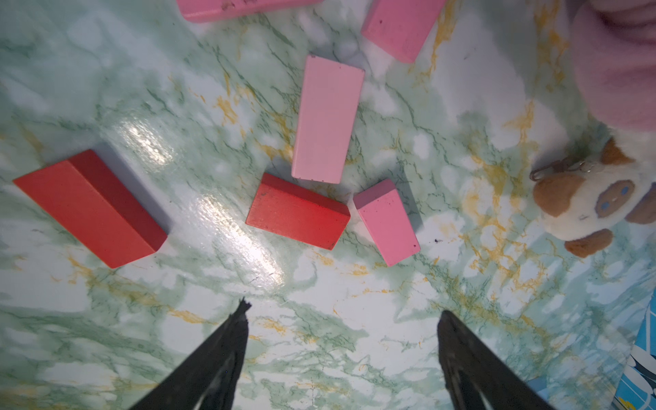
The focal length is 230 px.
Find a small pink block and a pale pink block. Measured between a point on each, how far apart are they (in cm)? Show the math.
Small pink block: pixel (379, 205), depth ≈ 14.9 cm
Pale pink block: pixel (333, 80), depth ≈ 11.1 cm
Gap across the image ≈ 6.6 cm
Depth gap = 14.9 − 11.1 = 3.8 cm
Total distance = √(gap across the image² + depth gap²) = √(6.6² + 3.8²) = 7.6 cm
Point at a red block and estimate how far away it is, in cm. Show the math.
Location: (290, 211)
Edge pixels: (255, 198), (342, 232)
Size in pixels = √((342 − 255)² + (232 − 198)²) = 93 px
Real size ≈ 5.9 cm
Distance = focal length × real size ÷ size in pixels = 230 × 5.9 ÷ 93 = 14.6 cm
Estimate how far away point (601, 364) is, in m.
0.41
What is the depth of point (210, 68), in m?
0.11
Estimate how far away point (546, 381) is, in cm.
39.4
